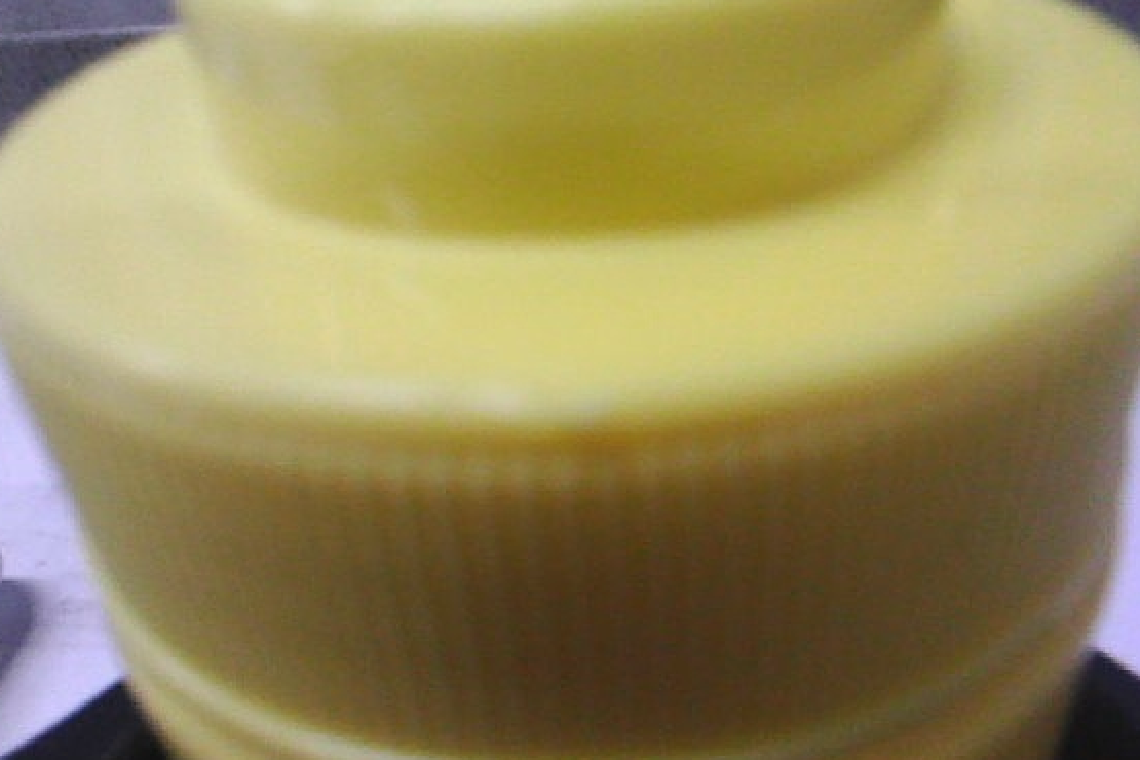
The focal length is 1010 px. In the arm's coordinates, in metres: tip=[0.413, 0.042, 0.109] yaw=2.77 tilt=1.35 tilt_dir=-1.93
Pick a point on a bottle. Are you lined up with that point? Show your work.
Bottle: pixel (574, 333)
Going straight down, the gripper lands at: (613, 648)
Offset right in the picture: about -0.001 m
Offset up in the picture: about 0.020 m
Picture right, in the arm's axes = (cos(yaw), sin(yaw)) = (cos(2.77), sin(2.77)) = (-0.932, 0.363)
Picture up, in the arm's axes = (-sin(yaw), cos(yaw)) = (-0.363, -0.932)
Move = offset right * picture right + offset up * picture up = -0.001 * (-0.932, 0.363) + 0.020 * (-0.363, -0.932) = (-0.006, -0.019) m
Target = tip + move = (0.413, 0.042) + (-0.006, -0.019) = (0.407, 0.023) m
Distance to move = sqrt((-0.006)^2 + (-0.019)^2) = 0.01992 m
Lined up (within 0.02 m)? 0.01992 < 0.02, so yes
